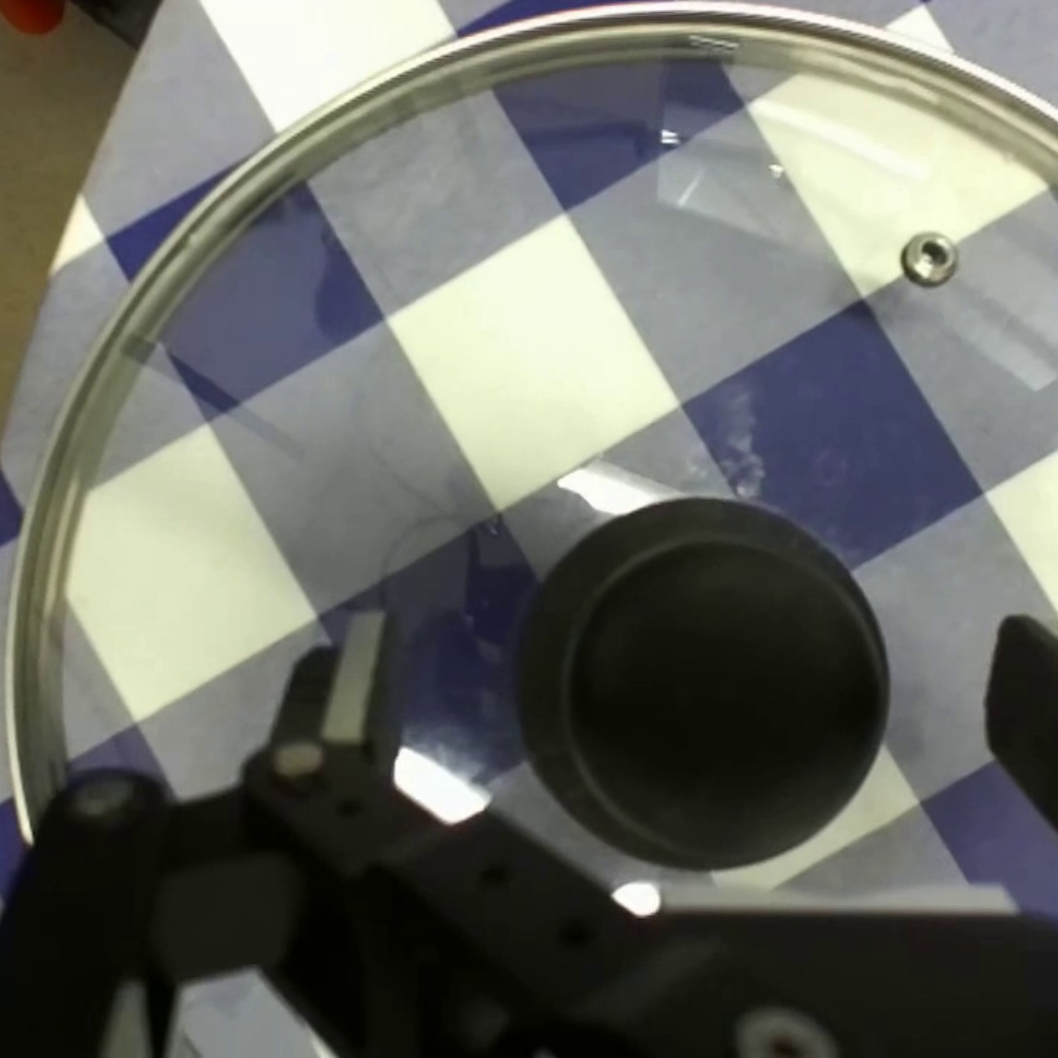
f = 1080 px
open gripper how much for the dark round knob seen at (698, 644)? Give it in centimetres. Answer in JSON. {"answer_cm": 5.4}
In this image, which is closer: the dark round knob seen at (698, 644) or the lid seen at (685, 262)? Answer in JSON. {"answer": "dark round knob"}
